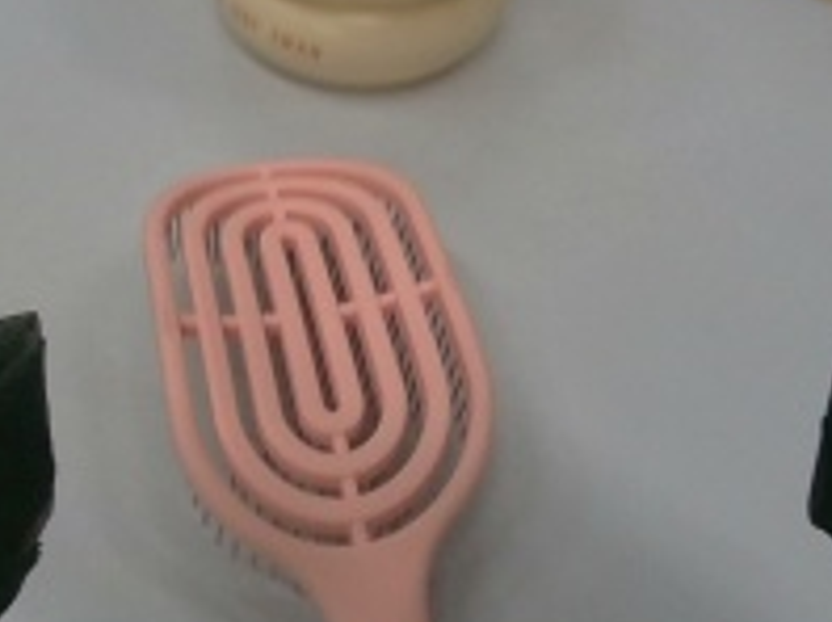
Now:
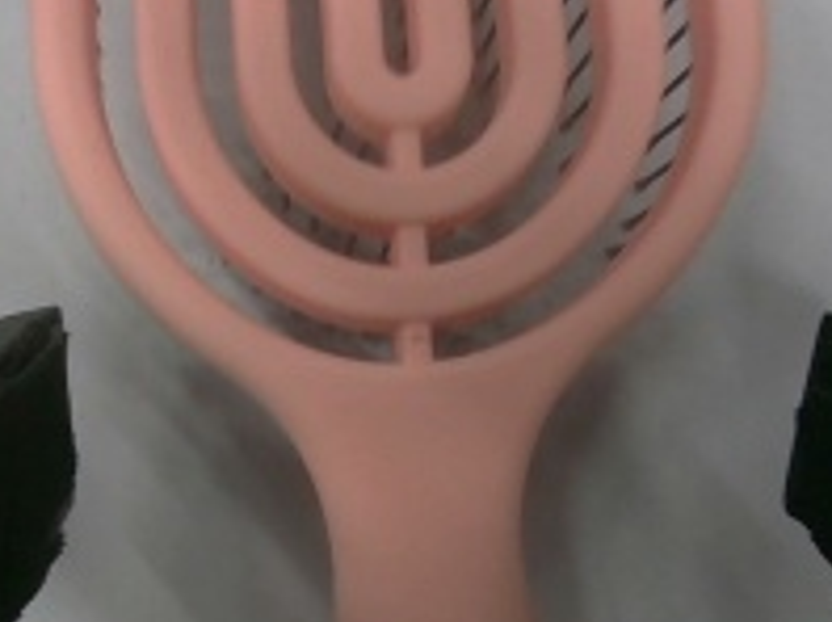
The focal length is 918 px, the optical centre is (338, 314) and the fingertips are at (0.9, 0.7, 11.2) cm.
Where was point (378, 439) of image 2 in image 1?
[349, 584]
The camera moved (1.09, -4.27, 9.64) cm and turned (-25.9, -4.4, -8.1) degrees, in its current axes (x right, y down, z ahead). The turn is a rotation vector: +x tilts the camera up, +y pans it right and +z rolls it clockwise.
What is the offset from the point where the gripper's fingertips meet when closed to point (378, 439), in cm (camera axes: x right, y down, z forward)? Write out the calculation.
Same point in image 1: (349, 584)
Lens distortion: small
Without the rotation = (349, 584) rotated by (25.9, 4.4, 8.1) degrees = (411, 165)
Disparity in y = 165 − 439 = -274 px
Pixels from centre = 165 − 314 = -149 px
Depth = (focal length × move down − pixels from centre × move ahead) ÷ disparity = (918 × (-4.27) − (-149) × 9.64) ÷ (-274) = (-3919.86 − (-1436.36)) ÷ (-274) = -2483.5 ÷ (-274) = 9.1 cm
Right of the camera = (x − centre x) × depth ÷ focal length = (378 − 338) × 9.1 ÷ 918 = 0.4 cm
Down from the camera = (y − centre y) × depth ÷ focal length = (439 − 314) × 9.1 ÷ 918 = 1.2 cm
From the fingertips = (right, down, depth) − fingertips = (0.4, 1.2, 9.1) − (0.9, 0.7, 11.2) = (-0.5, 0.5, -2.1) cm
Between the fingers? yes
